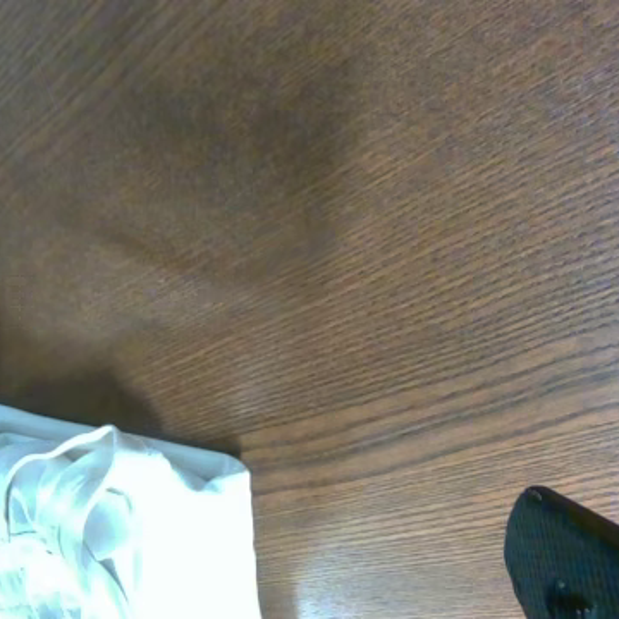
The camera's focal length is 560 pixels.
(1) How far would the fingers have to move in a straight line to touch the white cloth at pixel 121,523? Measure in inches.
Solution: About 5.4 in.
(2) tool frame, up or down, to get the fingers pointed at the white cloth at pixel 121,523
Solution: Down.
